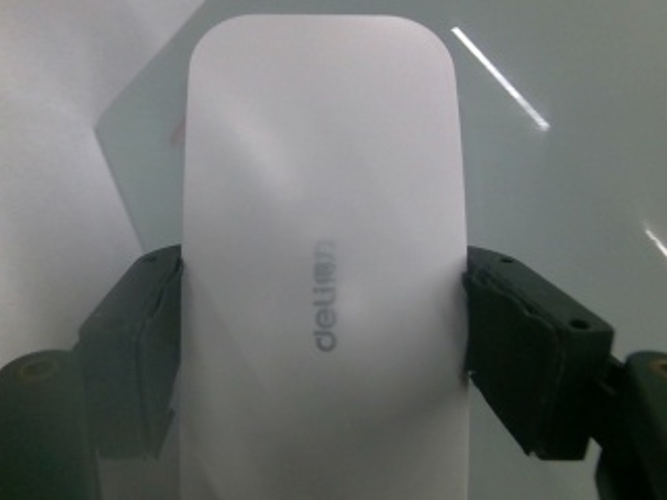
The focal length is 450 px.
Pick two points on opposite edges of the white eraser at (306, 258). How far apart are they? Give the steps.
Real size: about 5.3 cm
Endpoints: (184, 258), (463, 258)
Size in the image = 463 - 184 = 279 px
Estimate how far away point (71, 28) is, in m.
0.220
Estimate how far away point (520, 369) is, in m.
0.069
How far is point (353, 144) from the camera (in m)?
0.093
